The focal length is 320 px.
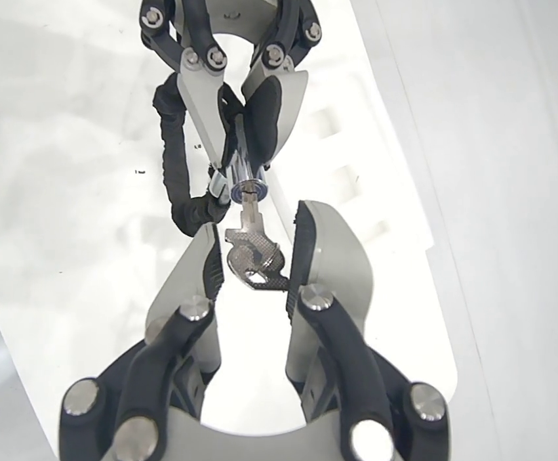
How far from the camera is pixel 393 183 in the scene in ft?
1.585

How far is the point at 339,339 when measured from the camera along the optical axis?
79 mm

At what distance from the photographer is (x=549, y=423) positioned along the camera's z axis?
1.537 m

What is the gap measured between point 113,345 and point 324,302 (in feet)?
1.270

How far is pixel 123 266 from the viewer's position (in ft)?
1.261

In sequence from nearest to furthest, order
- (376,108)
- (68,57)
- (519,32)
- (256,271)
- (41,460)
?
(256,271), (68,57), (376,108), (41,460), (519,32)

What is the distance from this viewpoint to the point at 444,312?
52.28 inches

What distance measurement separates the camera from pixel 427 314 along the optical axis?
1.782ft

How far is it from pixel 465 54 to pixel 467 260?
0.924 metres

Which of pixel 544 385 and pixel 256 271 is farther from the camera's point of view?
pixel 544 385

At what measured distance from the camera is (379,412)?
0.210 feet

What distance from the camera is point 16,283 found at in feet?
1.126

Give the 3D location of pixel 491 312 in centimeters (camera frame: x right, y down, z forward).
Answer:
(95.4, 37.0, 141.1)

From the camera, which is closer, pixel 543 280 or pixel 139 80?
pixel 139 80

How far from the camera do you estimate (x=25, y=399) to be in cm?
82.4

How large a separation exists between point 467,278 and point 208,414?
132.1cm

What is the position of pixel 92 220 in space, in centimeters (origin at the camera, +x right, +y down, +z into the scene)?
(-23.1, -1.2, 37.2)

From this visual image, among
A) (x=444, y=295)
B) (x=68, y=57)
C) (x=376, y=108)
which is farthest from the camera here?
(x=444, y=295)

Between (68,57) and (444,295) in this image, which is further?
(444,295)

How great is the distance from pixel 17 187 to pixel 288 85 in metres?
0.367

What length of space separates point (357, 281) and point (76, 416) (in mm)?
79

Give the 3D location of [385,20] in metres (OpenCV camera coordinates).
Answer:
(0.428, -0.851, 1.243)

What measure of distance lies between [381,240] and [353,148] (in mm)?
144
